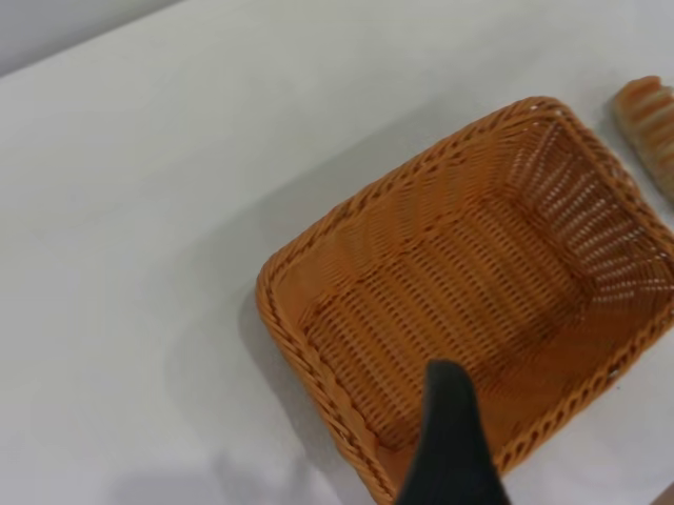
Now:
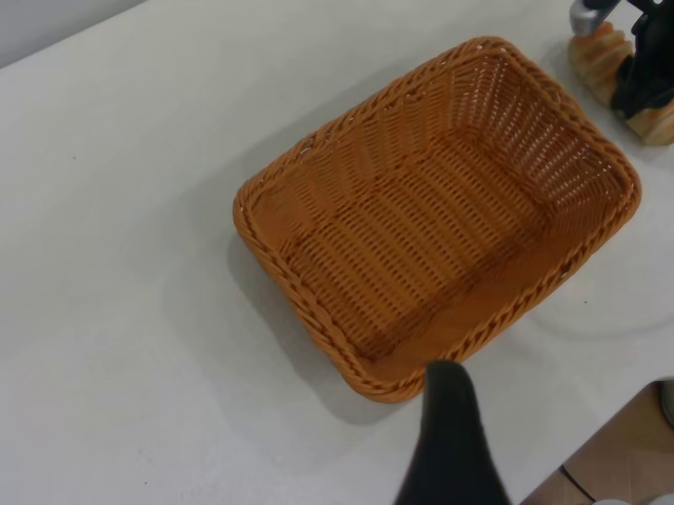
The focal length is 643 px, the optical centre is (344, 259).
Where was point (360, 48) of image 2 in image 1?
[390, 86]
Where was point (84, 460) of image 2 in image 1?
out of view
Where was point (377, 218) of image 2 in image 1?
[404, 286]
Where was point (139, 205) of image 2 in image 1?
[142, 256]
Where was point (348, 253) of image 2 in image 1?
[371, 325]
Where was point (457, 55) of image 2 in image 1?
[509, 115]
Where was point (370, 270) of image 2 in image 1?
[395, 347]
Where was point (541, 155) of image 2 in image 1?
[586, 228]
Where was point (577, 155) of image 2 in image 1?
[628, 236]
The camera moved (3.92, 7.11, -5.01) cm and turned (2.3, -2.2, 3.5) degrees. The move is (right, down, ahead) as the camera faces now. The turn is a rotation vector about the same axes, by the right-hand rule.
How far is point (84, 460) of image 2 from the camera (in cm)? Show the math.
In image 1: out of view, so can't triangulate
Depth by eye ≈ 45.1 cm
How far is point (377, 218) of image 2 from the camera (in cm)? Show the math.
In image 1: (404, 286)
Lens distortion: small
With the camera's turn undone = (404, 286) rotated by (-2.3, 2.2, -3.5) degrees = (432, 308)
Shift in y = 308 − 218 = 90 px
Pixels from centre = 308 − 259 = 49 px
Depth = (focal length × move down − pixels from centre × move ahead) ÷ shift = (643 × 7.11 − 49 × (-5.01)) ÷ 90 = (4571.73 − (-245.49)) ÷ 90 = 4817.22 ÷ 90 = 53.5 cm
